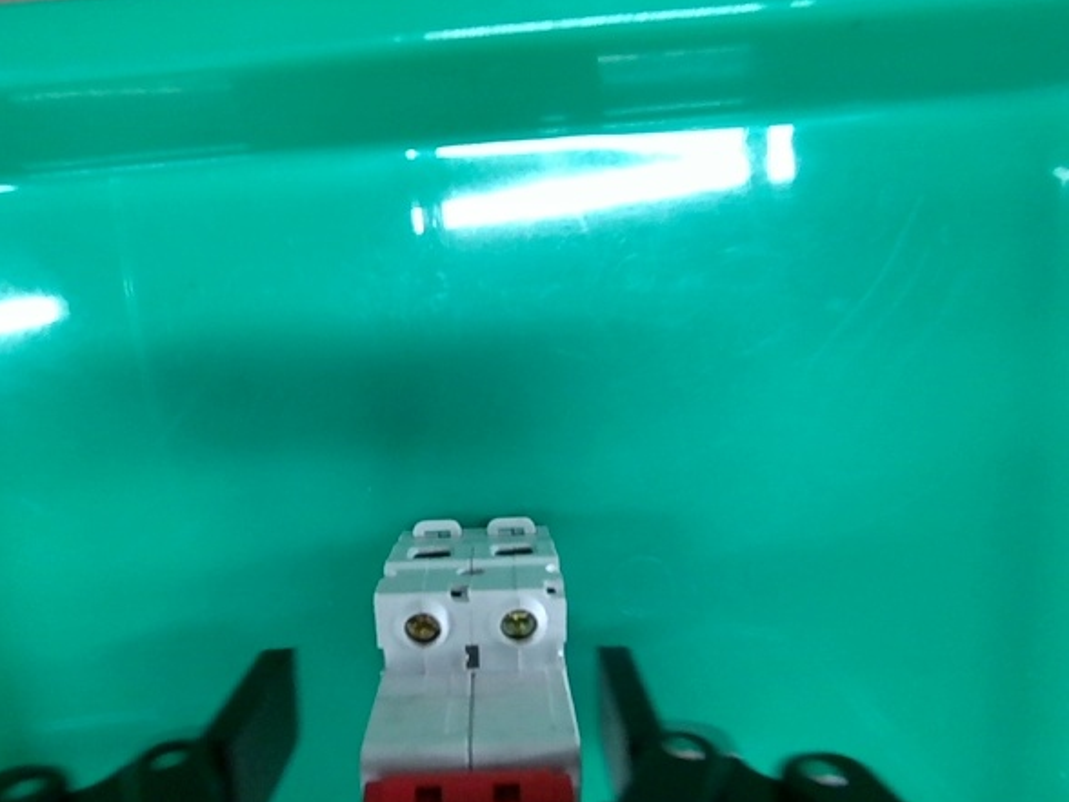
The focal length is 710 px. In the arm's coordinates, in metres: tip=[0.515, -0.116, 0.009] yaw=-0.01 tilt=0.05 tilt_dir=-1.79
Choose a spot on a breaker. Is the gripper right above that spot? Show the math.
Breaker: at (469, 708)
Spot straight below the gripper: (448, 653)
Gap right in the image ≈ 0.007 m
Gap up in the image ≈ 0.017 m, after correcting for the viewing angle (in raw pixels, the point is below the landing spot)
Image right, in the arm's axes = (cos(yaw), sin(yaw)) = (cos(-0.01), sin(-0.01)) = (1.000, -0.010)
Image up, in the arm's axes = (-sin(yaw), cos(yaw)) = (0.010, 1.000)
Move = gap right × image right + gap up × image up = 0.007 × (1.000, -0.010) + 0.017 × (0.010, 1.000) = (0.007, 0.017) m
New position = tip + move = (0.515, -0.116) + (0.007, 0.017) = (0.522, -0.099) m
Length of the move = √(0.007² + 0.017²) = 0.018 m
Lined up (within 0.02 m)? 0.018 < 0.02, so yes
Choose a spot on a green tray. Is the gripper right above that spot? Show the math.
Green tray: at (669, 344)
Spot straight below the gripper: (448, 653)
Gap right in the image ≈ 0.052 m
Gap up in the image ≈ 0.076 m
Image right, in the arm's axes = (cos(yaw), sin(yaw)) = (cos(-0.01), sin(-0.01)) = (1.000, -0.010)
Image up, in the arm's axes = (-sin(yaw), cos(yaw)) = (0.010, 1.000)
Move = gap right × image right + gap up × image up = 0.052 × (1.000, -0.010) + 0.076 × (0.010, 1.000) = (0.053, 0.075) m
New position = tip + move = (0.515, -0.116) + (0.053, 0.075) = (0.568, -0.041) m
Length of the move = √(0.053² + 0.075²) = 0.092 m
Lined up (within 0.02 m)? 0.092 ≥ 0.02, so no
